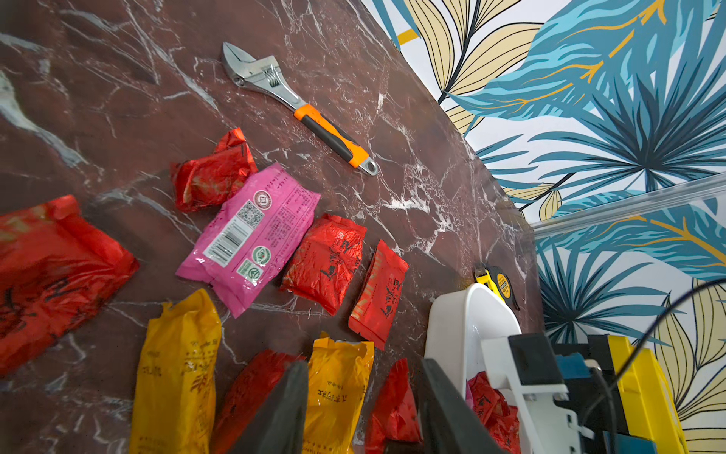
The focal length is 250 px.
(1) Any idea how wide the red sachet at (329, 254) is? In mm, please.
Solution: 55 mm.
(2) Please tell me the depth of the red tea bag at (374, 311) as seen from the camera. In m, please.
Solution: 0.275 m.
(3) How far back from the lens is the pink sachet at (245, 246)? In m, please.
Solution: 0.188 m.
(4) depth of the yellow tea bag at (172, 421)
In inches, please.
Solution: 4.7 in.
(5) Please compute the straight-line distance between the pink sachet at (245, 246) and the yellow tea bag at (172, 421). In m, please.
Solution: 0.099 m.
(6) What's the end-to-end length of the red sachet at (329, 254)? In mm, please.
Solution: 81 mm.
